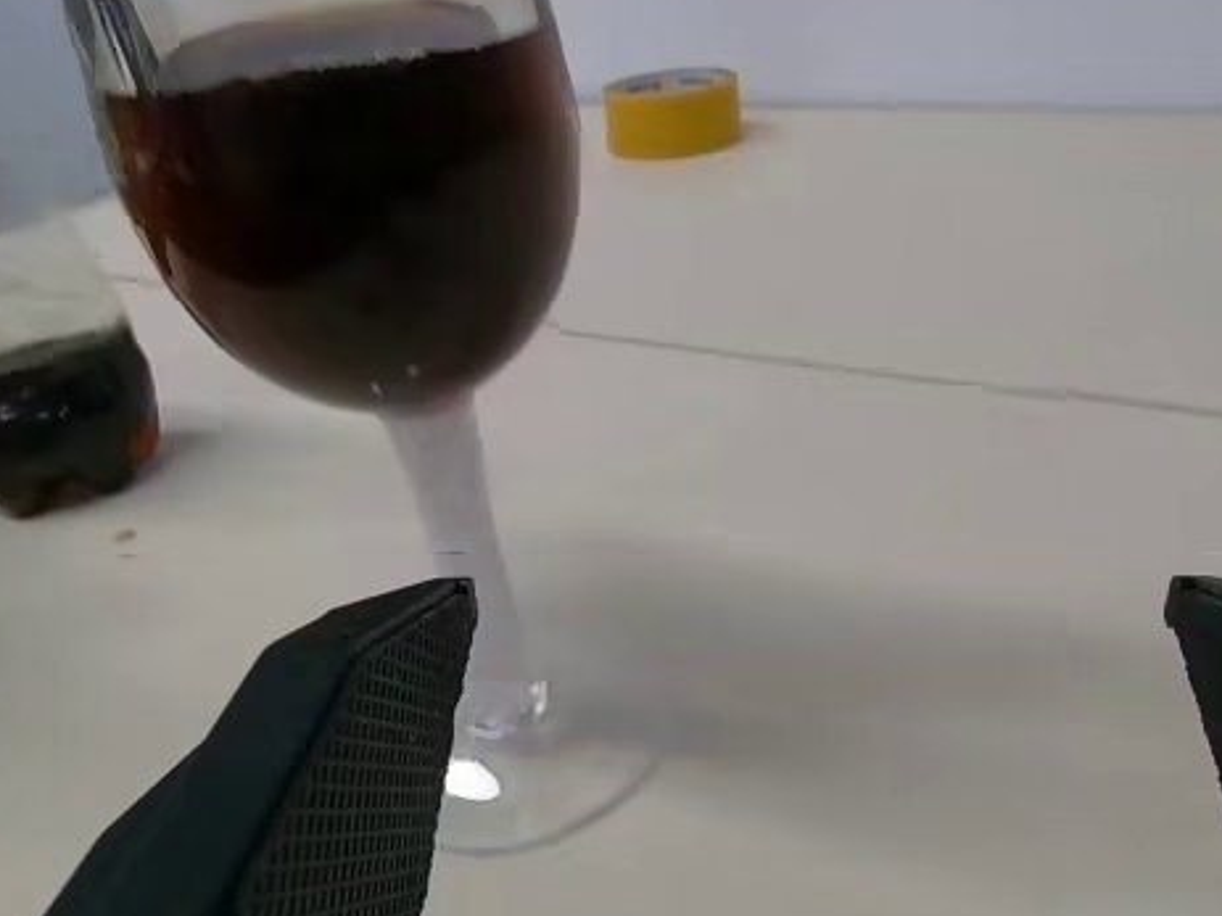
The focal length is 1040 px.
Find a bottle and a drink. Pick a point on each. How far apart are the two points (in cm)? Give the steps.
Bottle: at (17, 355), depth ≈ 33.1 cm
Drink: at (349, 180), depth ≈ 14.6 cm
Offset in the image plane ≈ 17.4 cm
Depth offset = 33.1 - 14.6 = 18.5 cm
Distance = √(offset in the image plane² + depth offset²) = √(17.4² + 18.5²) = 25.4 cm
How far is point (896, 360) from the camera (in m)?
0.372
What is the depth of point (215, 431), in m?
0.402
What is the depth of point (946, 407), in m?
0.338
